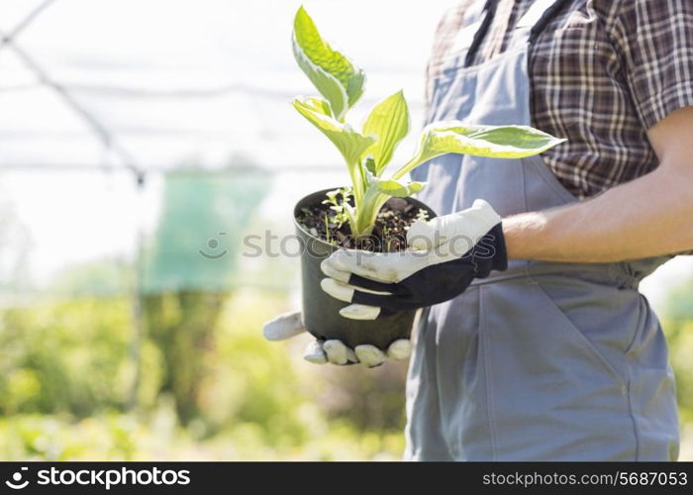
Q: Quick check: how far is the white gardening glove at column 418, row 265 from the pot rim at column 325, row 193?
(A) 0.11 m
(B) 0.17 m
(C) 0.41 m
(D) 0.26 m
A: (B) 0.17 m
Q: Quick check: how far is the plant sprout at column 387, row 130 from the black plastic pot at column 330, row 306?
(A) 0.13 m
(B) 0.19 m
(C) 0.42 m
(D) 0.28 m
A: (B) 0.19 m
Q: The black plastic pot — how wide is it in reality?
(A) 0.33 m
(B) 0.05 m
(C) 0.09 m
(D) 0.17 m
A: (D) 0.17 m
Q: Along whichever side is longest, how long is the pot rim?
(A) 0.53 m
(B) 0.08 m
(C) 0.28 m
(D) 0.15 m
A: (D) 0.15 m
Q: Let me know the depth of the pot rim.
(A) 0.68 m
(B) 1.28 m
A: (B) 1.28 m
